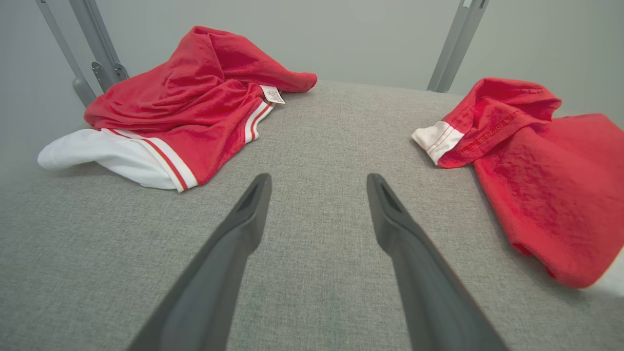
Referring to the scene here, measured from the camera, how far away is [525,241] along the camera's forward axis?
16.8cm

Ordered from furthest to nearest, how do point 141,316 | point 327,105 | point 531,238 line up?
point 327,105 → point 531,238 → point 141,316

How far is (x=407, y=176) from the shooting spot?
9.14 inches

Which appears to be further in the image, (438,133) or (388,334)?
(438,133)

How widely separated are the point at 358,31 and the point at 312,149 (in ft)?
1.736

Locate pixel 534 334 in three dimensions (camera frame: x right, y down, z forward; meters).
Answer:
(0.145, 0.108, 0.145)

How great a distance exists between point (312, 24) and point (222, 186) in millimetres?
584

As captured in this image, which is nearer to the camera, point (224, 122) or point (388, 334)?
point (388, 334)

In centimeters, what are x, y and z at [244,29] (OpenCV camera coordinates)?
(-18.4, -38.1, 64.8)

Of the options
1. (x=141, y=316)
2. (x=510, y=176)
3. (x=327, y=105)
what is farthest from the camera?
(x=327, y=105)

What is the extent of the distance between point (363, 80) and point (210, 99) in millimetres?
568

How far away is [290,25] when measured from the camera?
0.636m

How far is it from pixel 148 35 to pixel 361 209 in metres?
0.812

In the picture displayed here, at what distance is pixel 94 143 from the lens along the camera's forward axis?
0.717 ft

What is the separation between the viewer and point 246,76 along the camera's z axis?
0.291 m

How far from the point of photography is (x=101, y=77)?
718 mm

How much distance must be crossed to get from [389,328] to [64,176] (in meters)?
0.311

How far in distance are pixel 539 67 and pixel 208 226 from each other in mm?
933

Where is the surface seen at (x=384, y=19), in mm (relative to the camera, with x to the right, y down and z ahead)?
(189, -385, 611)

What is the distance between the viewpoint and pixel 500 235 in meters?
0.191

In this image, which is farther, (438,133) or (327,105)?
(327,105)

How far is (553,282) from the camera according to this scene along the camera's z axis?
0.545 feet

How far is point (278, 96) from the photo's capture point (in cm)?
31.3
